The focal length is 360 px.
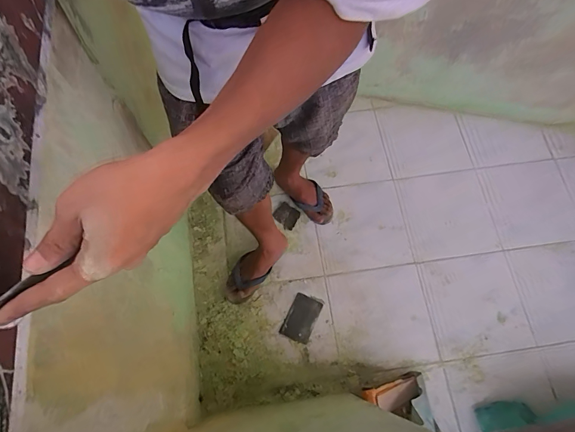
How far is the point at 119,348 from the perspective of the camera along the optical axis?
0.576 meters

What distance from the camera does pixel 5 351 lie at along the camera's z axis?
286 mm

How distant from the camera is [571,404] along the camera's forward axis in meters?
0.952

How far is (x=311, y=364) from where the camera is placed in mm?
1068

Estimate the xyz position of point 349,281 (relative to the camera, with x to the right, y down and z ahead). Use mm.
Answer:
(196, 209, 1155)

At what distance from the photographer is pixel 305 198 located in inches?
46.58

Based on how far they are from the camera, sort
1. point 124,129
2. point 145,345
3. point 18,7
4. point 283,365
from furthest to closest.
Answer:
1. point 283,365
2. point 124,129
3. point 145,345
4. point 18,7

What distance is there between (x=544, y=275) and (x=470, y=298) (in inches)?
10.51

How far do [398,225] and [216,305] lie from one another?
25.54 inches

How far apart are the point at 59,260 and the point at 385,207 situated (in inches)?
42.92

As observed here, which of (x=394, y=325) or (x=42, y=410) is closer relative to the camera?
(x=42, y=410)

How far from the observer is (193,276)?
114.8cm

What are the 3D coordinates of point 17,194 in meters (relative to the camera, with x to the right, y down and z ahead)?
(-0.245, -0.019, 0.330)

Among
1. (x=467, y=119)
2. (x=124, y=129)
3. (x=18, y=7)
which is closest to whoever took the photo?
(x=18, y=7)

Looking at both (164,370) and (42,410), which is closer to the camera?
(42,410)

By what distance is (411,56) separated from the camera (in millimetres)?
1147

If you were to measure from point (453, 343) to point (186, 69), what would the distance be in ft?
3.388

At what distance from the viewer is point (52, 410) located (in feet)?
1.289

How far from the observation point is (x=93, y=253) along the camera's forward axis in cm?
25.3

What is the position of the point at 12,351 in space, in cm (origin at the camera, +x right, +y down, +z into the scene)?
(-22.3, 11.0, 29.5)

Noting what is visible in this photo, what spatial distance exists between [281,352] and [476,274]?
663 mm

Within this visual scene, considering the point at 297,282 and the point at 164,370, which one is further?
the point at 297,282

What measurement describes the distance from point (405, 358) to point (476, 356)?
7.96 inches
